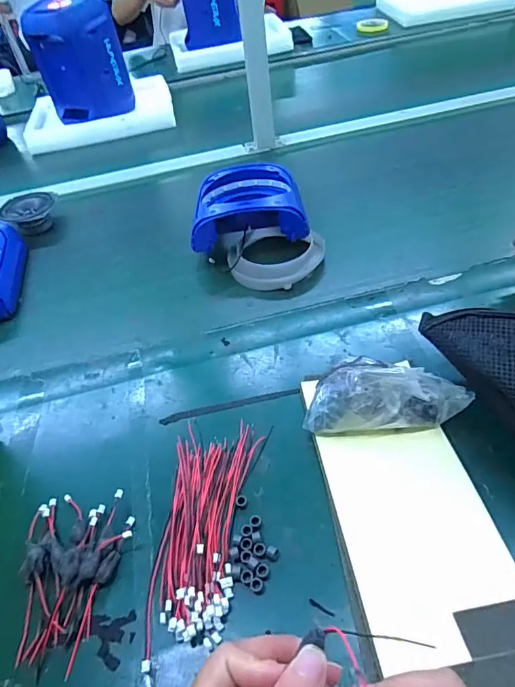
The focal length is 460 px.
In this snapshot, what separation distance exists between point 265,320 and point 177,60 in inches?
38.90

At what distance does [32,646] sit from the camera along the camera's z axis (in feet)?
1.15

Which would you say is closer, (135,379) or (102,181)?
(135,379)

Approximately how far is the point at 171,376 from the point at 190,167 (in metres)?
0.57

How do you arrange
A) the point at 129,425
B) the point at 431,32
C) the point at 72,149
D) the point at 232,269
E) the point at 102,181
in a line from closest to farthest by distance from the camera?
1. the point at 129,425
2. the point at 232,269
3. the point at 102,181
4. the point at 72,149
5. the point at 431,32

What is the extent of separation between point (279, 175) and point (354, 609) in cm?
60.8

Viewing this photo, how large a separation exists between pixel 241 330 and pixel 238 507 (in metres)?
0.24

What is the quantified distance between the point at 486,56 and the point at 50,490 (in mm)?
1814

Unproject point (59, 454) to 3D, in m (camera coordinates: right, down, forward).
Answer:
(-0.206, 0.116, 0.476)

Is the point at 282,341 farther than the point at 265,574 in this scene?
Yes

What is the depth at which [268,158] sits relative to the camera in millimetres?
914

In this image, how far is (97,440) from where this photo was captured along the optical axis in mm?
482

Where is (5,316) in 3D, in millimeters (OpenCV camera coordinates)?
(-357, -38, 647)

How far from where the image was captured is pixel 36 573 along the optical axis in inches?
15.01

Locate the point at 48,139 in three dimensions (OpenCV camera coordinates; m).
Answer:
(-0.473, -0.461, 1.034)

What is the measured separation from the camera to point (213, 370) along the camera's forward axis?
532 millimetres

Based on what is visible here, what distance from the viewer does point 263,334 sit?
0.57m

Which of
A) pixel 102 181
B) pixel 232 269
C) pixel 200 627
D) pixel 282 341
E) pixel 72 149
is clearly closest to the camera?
pixel 200 627

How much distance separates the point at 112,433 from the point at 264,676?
0.30 m

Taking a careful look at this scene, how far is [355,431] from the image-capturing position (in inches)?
17.40

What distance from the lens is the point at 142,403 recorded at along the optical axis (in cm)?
51.3

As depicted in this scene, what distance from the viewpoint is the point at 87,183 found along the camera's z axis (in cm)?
88.4

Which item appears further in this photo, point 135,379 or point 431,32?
point 431,32
